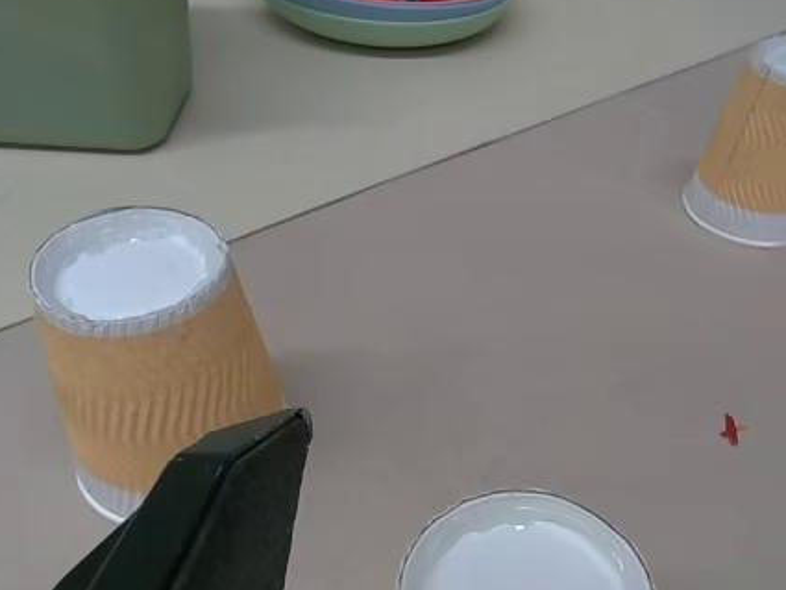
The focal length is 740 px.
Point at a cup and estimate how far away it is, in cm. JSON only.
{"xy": [161, 363], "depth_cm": 20.3}
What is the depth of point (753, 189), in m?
0.365
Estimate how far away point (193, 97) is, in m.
0.444
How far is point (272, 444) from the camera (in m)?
0.088
